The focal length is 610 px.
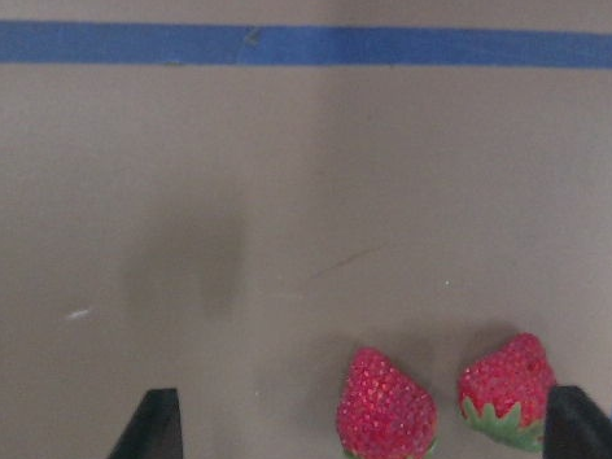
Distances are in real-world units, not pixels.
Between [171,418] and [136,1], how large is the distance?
9.9 cm

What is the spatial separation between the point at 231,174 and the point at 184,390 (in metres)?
0.069

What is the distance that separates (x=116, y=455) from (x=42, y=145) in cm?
8.3

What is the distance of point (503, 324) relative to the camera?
200 mm

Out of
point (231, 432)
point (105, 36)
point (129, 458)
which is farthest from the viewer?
point (231, 432)

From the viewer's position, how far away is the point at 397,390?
0.583ft

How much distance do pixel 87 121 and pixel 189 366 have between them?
0.077 meters

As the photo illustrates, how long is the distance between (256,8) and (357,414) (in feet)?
0.379

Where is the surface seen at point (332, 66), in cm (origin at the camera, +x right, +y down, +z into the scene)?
(0.7, -4.3, 16.4)

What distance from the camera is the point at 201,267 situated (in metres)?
0.174

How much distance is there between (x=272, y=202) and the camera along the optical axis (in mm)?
172

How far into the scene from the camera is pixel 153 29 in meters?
0.153

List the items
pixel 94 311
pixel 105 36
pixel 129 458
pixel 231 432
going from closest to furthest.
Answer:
pixel 129 458, pixel 105 36, pixel 94 311, pixel 231 432

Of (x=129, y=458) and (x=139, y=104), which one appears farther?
(x=139, y=104)

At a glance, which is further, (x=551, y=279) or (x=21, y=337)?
(x=551, y=279)

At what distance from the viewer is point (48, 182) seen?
159 millimetres

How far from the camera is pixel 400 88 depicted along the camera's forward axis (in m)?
0.169

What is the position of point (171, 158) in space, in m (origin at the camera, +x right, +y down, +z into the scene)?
(-0.036, -0.019, 0.163)

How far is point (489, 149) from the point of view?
180 mm

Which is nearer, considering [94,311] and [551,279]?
[94,311]

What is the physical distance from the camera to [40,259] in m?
0.165

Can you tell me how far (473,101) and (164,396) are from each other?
11.6 centimetres

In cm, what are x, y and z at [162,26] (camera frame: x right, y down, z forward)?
(-3.5, -5.0, 15.3)
